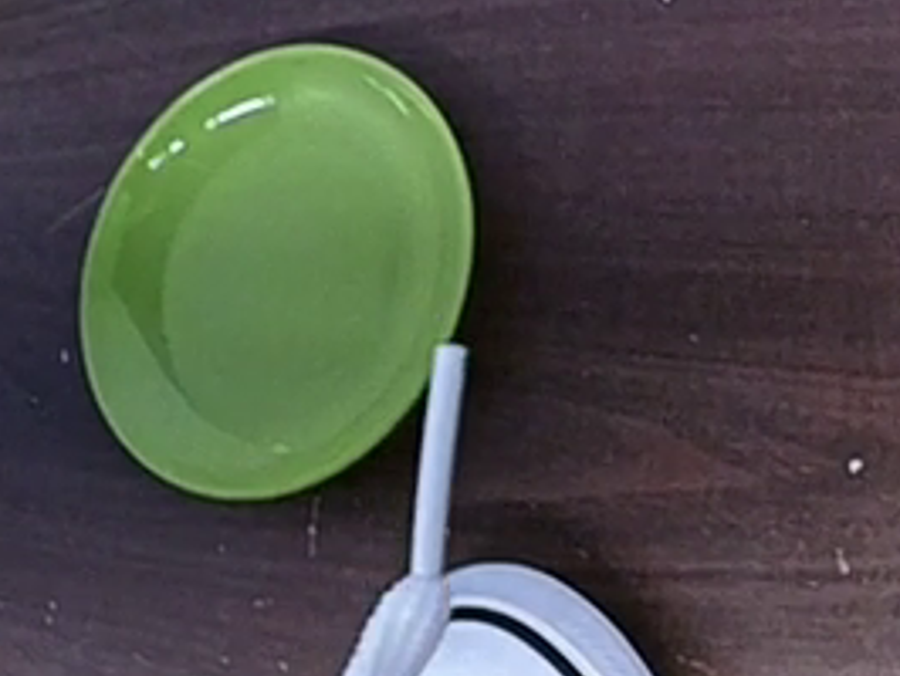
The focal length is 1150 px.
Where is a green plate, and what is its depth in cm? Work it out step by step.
Pixel: (282, 272)
Edge pixels: (164, 481), (385, 63)
Size in pixels = sqrt((385 - 164)**2 + (481 - 63)**2) = 473 px
Physical size ~ 15.0 cm
Depth = focal length * physical size / size in pixels = 1150 * 15.0 / 473 = 36.5 cm
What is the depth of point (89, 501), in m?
0.401
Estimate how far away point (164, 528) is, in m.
0.379
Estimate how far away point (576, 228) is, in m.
0.328
